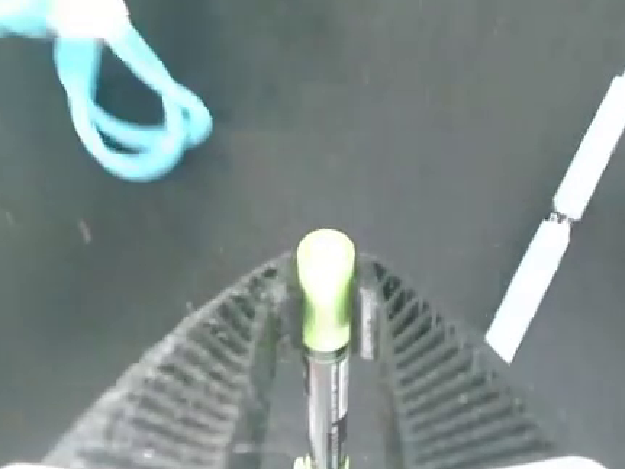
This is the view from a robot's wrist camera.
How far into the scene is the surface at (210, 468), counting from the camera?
8.5 centimeters.

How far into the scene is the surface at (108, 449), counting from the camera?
8.8 centimeters.

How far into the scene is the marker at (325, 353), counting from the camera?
13.4 centimeters.

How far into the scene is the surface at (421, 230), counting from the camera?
25.8 centimeters.

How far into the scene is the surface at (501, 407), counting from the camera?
9.2 centimeters.

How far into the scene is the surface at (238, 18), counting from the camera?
24.8 centimeters.

